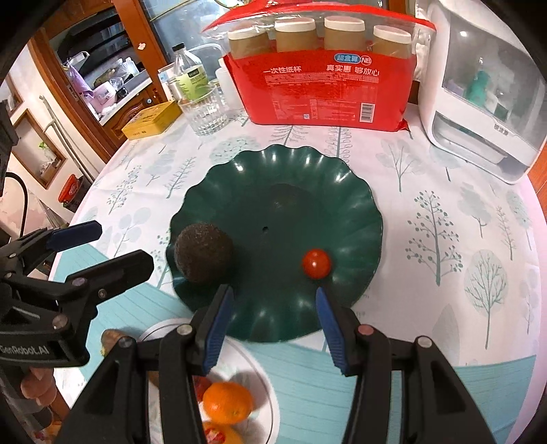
> In terms of width, is the cherry tomato at (316, 261) larger than 10 mm?
yes
> If someone slid the cherry tomato at (316, 261) over to the orange at (226, 401), would it travel up or down in the frame?
down
> compared to the orange at (226, 401), is the dark green scalloped plate at (282, 202) farther from or closer to the camera?
farther
> In the displayed image, does the dark green scalloped plate at (282, 202) lie down or up relative to the orange at (226, 401)?
up
> To reach the cherry tomato at (316, 261), which way would the orange at (226, 401) need to slide across the image, right or left?
right
